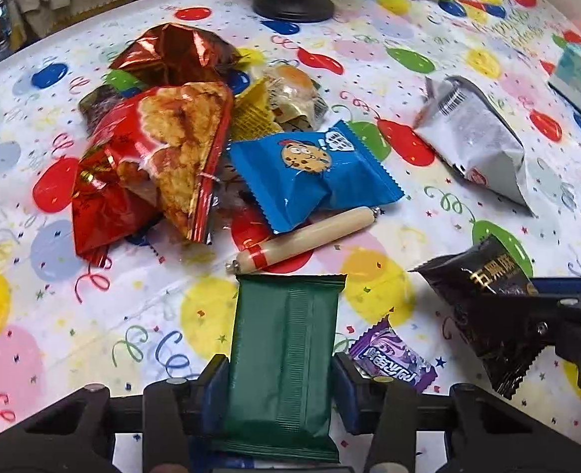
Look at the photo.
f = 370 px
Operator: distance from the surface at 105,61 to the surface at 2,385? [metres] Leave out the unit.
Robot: 0.302
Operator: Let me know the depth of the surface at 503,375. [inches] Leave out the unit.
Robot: 5.1
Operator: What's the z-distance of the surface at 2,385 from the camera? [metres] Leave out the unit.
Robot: 0.141
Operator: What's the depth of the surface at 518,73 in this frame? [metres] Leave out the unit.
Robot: 0.336
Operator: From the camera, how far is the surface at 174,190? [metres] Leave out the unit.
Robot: 0.157
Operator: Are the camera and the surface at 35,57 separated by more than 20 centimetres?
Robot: yep
